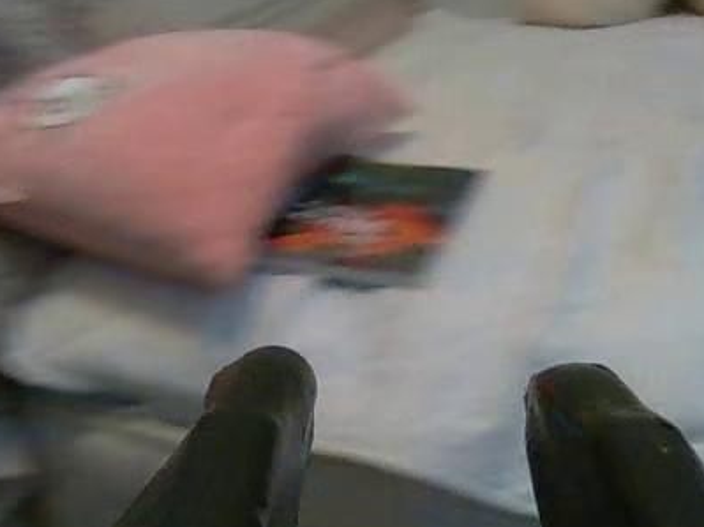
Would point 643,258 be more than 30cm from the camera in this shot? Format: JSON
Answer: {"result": true}
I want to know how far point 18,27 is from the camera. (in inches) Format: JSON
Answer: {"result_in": 25.9}
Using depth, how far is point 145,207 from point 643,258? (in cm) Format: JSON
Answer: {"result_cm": 36.0}
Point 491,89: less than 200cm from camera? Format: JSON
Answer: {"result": true}
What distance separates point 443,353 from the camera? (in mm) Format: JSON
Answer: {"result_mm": 473}
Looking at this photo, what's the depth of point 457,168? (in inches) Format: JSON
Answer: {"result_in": 27.4}
